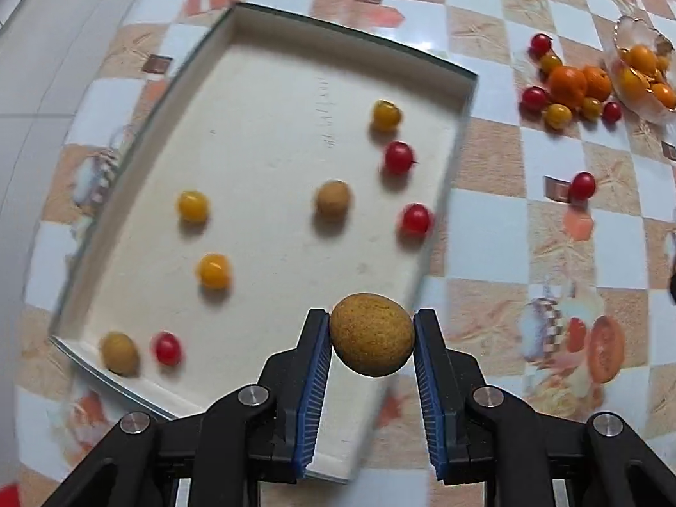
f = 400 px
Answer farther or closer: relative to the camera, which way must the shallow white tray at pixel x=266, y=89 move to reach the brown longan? closer
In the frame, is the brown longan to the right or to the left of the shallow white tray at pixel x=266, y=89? right
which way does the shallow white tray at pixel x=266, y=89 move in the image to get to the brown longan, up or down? down
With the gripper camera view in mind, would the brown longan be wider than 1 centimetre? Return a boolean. true
